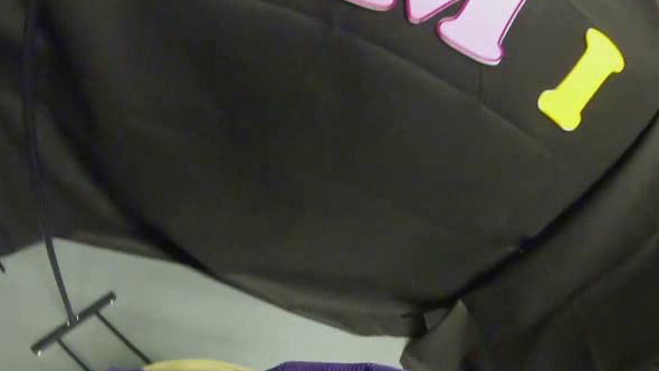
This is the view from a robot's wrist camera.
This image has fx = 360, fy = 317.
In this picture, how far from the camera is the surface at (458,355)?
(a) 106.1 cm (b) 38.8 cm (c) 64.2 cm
a
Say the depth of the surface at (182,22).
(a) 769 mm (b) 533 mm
b
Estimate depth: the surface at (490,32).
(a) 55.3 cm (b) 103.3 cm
a
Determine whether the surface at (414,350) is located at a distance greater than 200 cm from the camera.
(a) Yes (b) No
b
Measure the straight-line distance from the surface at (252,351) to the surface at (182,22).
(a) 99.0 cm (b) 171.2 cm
a
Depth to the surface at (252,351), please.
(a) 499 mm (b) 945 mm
b
